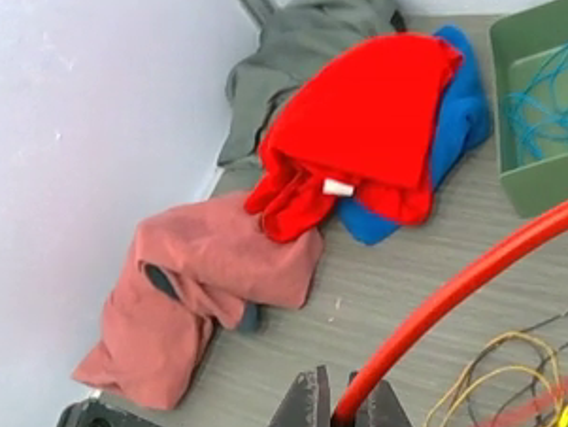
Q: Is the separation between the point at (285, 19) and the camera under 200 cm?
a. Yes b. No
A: a. Yes
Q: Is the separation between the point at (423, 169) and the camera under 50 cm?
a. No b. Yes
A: a. No
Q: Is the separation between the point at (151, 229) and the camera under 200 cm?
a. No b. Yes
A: b. Yes
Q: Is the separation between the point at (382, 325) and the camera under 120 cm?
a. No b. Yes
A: b. Yes
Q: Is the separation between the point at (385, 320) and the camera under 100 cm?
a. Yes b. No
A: a. Yes
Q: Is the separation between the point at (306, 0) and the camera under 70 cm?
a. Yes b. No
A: b. No
